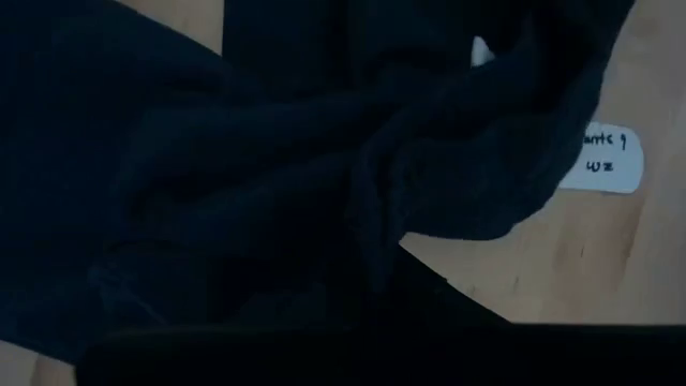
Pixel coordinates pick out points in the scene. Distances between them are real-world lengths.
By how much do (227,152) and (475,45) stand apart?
0.417 feet

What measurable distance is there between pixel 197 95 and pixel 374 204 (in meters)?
0.091

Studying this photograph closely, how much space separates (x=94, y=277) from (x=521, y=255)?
7.75 inches

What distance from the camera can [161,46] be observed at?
143 millimetres

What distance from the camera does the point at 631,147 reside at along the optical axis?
18.5 cm

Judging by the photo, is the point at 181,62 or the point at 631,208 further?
the point at 631,208

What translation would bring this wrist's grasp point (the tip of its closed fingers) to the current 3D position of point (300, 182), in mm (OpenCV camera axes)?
(-29, -25, 37)

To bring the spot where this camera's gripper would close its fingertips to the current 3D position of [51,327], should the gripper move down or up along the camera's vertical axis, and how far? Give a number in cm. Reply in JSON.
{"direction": "down", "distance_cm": 3.4}

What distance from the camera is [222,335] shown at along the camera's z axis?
1.38 inches

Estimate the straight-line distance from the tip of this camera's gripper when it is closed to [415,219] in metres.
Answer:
0.053

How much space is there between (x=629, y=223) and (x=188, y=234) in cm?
22.5

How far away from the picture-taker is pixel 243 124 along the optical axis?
0.148 m

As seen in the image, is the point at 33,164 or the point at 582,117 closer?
the point at 33,164

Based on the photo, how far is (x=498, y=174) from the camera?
0.529 ft

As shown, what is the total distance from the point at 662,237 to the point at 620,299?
0.043 metres

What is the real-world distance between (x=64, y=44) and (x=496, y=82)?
18.5 cm

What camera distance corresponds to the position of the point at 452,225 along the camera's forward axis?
165 mm

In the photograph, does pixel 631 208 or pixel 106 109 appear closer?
pixel 106 109

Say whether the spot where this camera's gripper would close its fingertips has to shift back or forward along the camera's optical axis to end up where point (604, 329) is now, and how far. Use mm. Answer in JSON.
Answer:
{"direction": "back", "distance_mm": 73}

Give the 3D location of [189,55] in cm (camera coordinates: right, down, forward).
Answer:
(-6.6, -6.0, 14.5)

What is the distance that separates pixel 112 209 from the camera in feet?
0.470

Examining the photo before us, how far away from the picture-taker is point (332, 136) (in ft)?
0.513

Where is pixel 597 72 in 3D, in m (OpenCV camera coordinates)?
(0.127, -0.063, 0.173)

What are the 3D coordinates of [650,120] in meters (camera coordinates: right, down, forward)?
(0.165, -0.041, 0.186)

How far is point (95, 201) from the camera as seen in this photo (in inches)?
5.60
